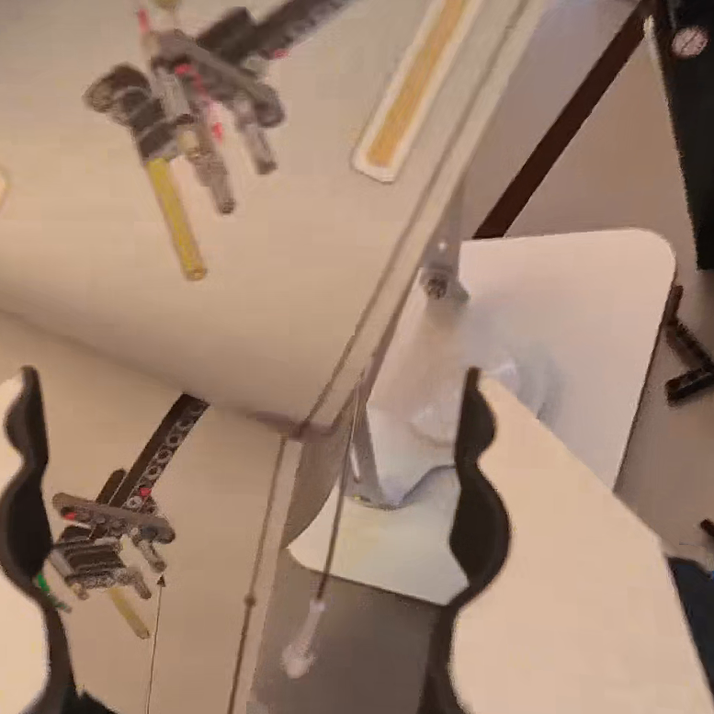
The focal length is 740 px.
> i need the depth for the surface at 642,4
Give it in metres. A rough figure will do. Digits only.
0.55
> If I'm looking through this camera, how far away is the surface at 263,402? Give it in metres. A rough figure will do. Digits only.
0.17
> Compute the depth of the surface at 677,641 in camera coordinates. Give it in metres. A rough figure will do. Digits only.
0.08
> depth from camera for the surface at 298,668
Give it in metres. A rough figure will do. Digits only.
0.34
